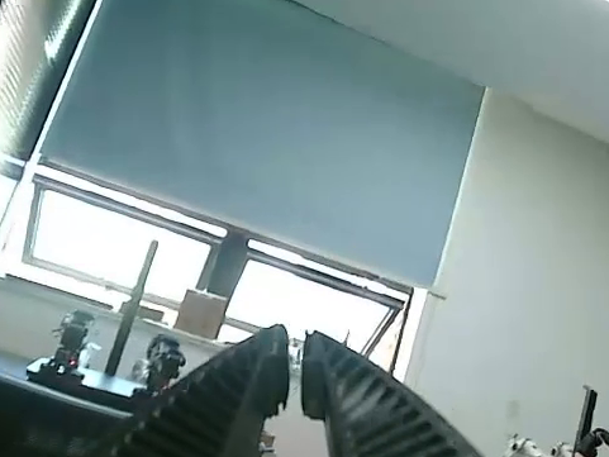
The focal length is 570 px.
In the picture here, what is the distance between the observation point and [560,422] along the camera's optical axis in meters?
2.518

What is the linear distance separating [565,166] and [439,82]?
75.1 centimetres

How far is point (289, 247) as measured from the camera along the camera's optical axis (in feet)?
7.806

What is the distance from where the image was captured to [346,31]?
2490 mm

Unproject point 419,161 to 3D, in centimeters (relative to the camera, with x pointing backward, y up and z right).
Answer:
(-250.2, 29.5, 50.6)

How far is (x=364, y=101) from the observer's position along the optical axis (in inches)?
97.31

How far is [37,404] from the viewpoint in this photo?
3.048 feet

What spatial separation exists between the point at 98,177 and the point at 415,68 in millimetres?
1415

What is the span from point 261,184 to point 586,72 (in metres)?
1.402

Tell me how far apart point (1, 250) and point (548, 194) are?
2.362m

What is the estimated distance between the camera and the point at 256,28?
7.889ft

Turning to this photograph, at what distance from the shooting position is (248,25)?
239.9 cm

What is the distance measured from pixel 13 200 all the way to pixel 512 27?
2029mm

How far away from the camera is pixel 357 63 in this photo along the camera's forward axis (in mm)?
2482

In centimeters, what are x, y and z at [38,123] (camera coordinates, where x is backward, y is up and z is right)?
(-216.9, 38.7, -98.2)

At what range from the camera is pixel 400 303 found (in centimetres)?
250.4

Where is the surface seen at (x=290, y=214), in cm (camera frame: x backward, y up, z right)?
(-236.4, 5.7, -5.7)

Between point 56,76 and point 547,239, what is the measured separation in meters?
2.200
